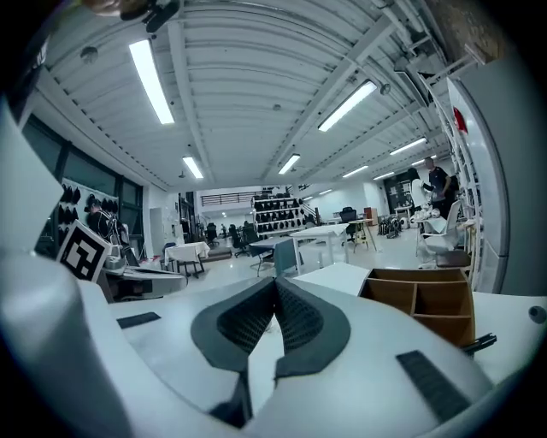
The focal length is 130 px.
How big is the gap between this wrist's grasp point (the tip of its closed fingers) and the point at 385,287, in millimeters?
237

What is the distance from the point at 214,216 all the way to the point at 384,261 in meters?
5.168

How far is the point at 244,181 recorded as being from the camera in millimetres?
4640

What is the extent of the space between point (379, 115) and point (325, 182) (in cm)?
268.5

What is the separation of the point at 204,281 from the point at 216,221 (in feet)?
8.901

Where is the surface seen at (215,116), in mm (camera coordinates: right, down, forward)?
(-1027, -1675, 1807)

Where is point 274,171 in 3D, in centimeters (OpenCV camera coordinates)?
(-2.9, -146.0, 429.9)

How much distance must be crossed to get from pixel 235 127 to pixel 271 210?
121.68 inches

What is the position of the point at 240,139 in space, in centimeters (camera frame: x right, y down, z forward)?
(-77.2, -166.1, 258.2)

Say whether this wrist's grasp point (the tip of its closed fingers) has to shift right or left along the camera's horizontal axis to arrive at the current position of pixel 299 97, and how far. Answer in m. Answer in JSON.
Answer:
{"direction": "right", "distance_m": 0.390}

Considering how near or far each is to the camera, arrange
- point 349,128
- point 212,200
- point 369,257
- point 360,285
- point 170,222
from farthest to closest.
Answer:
1. point 212,200
2. point 170,222
3. point 349,128
4. point 369,257
5. point 360,285

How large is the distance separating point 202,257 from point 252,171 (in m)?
3.187

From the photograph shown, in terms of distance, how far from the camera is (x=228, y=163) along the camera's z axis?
3.592 metres

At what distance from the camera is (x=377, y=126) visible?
2.252 meters

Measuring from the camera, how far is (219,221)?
471.0 cm

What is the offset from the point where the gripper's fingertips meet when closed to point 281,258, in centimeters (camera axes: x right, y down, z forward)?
(10.2, 65.1, 188.6)

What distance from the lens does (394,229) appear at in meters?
2.874

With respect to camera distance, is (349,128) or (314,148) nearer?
(349,128)

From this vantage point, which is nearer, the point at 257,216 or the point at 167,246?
the point at 167,246

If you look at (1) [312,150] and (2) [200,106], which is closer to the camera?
(2) [200,106]

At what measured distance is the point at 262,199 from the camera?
4769 millimetres

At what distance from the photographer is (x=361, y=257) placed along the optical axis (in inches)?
90.83

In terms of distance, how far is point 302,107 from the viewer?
1884 mm

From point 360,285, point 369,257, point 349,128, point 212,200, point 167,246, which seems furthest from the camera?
point 212,200

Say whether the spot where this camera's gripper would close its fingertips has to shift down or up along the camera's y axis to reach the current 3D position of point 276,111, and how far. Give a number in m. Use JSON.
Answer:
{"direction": "up", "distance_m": 1.869}

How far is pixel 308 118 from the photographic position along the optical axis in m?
1.954

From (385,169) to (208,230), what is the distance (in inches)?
280.01
